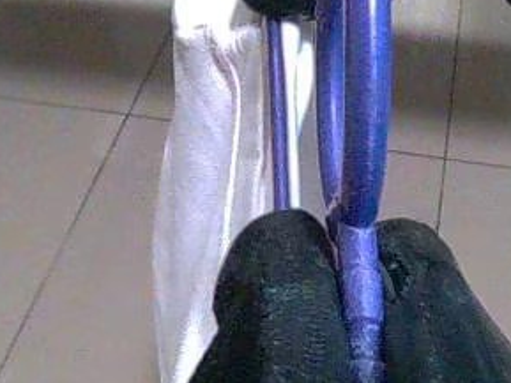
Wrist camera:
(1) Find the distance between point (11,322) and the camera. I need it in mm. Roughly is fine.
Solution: 970 mm.
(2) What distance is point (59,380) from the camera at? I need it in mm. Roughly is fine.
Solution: 918 mm.
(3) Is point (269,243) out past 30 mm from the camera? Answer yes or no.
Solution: Yes.
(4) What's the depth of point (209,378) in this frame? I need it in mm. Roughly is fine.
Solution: 68 mm.
